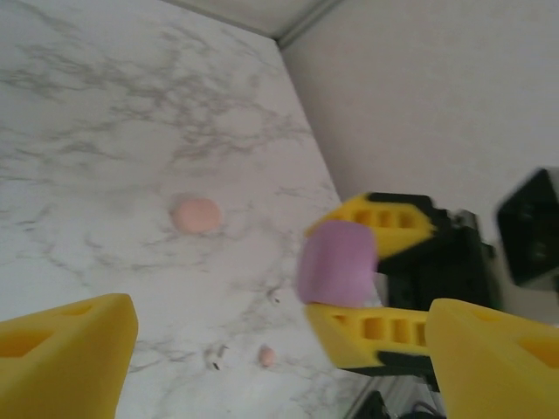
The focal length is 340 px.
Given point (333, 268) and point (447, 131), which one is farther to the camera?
point (447, 131)

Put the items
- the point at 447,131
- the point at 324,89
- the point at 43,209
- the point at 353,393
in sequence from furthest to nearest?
the point at 324,89, the point at 447,131, the point at 353,393, the point at 43,209

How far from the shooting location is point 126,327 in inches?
3.50

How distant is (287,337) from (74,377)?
44.6 centimetres

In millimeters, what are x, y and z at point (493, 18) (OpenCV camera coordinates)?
(372, -326, 581)

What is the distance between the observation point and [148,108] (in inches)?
17.55

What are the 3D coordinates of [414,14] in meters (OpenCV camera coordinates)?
(0.266, -0.376, 0.655)

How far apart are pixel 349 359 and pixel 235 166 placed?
1.346 ft

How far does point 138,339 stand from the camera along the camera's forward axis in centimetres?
33.9

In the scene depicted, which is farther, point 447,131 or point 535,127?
point 447,131

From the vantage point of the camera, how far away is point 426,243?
182 mm

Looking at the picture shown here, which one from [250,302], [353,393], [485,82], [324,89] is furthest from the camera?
[324,89]

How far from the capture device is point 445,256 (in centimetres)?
19.1

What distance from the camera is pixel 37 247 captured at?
0.30m

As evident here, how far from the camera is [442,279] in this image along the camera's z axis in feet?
0.62

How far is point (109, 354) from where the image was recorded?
0.08 metres

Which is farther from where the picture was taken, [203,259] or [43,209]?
[203,259]

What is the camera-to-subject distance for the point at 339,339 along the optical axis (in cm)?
15.7

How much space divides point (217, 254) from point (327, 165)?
0.46 meters

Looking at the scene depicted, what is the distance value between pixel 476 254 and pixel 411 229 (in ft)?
0.11

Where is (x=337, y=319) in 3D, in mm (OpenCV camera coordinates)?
(28, 51, 157)

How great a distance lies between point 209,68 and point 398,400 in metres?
0.69

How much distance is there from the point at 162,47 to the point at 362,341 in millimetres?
505
